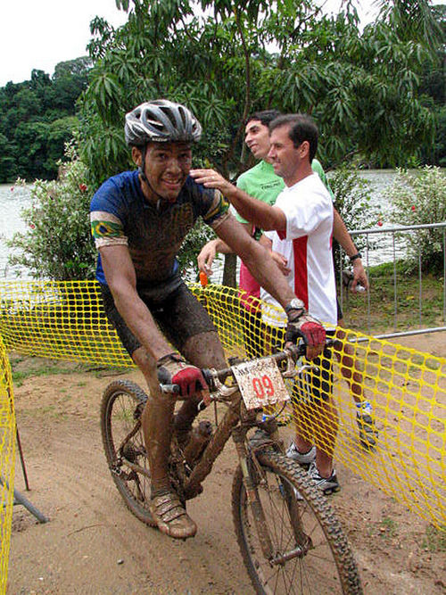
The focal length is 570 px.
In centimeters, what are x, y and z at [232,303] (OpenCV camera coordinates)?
(7, 5, 457)

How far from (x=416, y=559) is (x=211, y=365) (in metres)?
1.45

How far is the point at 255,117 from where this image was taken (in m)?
4.36

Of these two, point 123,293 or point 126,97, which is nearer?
point 123,293

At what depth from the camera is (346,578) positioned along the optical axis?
2.14 metres

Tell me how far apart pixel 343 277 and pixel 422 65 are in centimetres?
276

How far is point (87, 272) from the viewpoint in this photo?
7652mm

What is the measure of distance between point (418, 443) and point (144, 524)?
6.50 ft

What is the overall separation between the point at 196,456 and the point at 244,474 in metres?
0.52

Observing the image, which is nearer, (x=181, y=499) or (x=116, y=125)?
(x=181, y=499)

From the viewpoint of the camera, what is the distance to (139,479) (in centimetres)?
357

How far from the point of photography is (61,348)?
6.09 m

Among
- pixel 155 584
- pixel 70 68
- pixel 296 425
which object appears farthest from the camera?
pixel 70 68

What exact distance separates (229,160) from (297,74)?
1.82m

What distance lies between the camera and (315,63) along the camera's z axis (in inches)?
248

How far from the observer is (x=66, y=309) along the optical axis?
242 inches

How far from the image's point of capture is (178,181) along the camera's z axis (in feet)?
8.71

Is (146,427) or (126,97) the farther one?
(126,97)

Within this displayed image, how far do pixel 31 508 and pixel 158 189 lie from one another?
6.87ft

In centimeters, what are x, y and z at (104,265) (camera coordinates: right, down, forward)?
(-54, -15, 263)

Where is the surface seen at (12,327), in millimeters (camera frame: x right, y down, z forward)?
(-2174, 314, 5918)

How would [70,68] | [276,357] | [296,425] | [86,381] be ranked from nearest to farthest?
[276,357], [296,425], [86,381], [70,68]

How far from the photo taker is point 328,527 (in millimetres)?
2164
